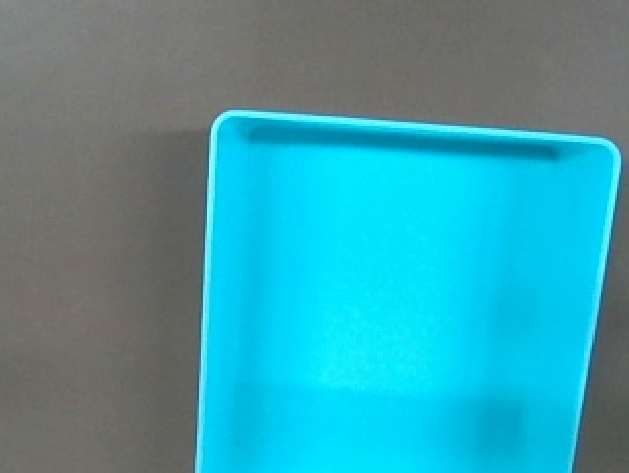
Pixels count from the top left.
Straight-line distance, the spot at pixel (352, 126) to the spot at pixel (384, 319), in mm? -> about 141 millimetres
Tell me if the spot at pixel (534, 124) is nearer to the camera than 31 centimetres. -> no
